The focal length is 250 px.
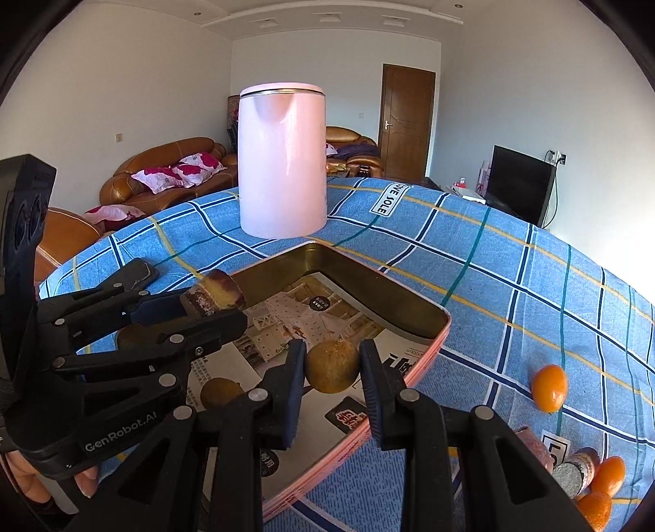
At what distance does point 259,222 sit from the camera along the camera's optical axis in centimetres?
33.6

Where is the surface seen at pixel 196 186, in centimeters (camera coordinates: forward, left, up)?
(201.1, 126.9, 89.9)

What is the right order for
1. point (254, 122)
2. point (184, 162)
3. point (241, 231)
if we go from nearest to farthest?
point (254, 122) → point (241, 231) → point (184, 162)

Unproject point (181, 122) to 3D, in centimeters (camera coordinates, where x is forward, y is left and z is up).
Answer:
(245.6, 203.7, 217.7)

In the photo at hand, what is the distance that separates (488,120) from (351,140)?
6.758 ft

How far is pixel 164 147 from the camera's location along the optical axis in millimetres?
2040

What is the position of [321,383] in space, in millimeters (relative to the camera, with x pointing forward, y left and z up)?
(103, 4, -44)

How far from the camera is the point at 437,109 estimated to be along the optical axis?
3208 millimetres

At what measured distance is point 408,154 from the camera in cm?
378.6

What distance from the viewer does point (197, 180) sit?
206.0 cm

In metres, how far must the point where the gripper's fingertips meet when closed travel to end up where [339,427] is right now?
0.05

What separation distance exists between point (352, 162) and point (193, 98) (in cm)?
254.6

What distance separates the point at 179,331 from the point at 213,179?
2669 mm

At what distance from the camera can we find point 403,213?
37.0cm

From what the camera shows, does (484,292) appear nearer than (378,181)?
Yes

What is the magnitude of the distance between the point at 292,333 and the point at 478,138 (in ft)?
9.64

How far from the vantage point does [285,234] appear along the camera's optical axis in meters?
0.34

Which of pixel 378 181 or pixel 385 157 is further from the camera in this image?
pixel 385 157

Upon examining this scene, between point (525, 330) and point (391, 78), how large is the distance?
4459 millimetres

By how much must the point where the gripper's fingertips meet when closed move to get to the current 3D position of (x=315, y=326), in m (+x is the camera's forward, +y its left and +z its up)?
(0.081, 0.014, -0.001)

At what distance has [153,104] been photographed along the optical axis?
6.141 feet

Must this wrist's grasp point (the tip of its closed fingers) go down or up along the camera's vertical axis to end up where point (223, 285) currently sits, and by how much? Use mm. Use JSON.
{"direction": "up", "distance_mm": 35}

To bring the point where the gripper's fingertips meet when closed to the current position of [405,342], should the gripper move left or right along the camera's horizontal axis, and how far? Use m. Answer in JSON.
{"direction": "right", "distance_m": 0.059}

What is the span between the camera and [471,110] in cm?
208.4

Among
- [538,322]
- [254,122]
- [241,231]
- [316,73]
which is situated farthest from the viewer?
[316,73]

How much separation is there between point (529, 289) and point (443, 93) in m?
4.27
